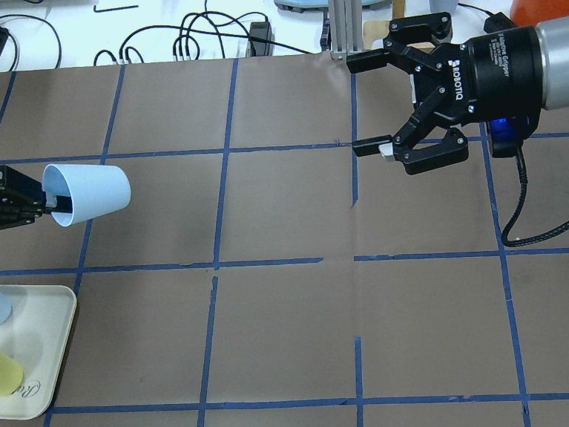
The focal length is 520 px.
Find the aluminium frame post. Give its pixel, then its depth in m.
(346, 16), 0.973 m
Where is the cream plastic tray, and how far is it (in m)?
(35, 331), 0.861 m
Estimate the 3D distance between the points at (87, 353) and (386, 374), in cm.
48.2
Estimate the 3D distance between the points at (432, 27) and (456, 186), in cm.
46.9
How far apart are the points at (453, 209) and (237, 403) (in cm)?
48.5
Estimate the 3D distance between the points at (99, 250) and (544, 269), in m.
0.770
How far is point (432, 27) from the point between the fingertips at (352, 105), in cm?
10.3
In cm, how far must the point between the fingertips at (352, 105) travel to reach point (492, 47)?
13.8
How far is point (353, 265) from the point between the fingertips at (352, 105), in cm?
40.3
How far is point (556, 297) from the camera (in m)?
0.836
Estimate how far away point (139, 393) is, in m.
0.805
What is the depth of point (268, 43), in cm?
119.4
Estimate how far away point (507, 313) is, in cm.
83.1
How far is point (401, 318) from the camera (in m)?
0.833
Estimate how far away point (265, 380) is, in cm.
80.3
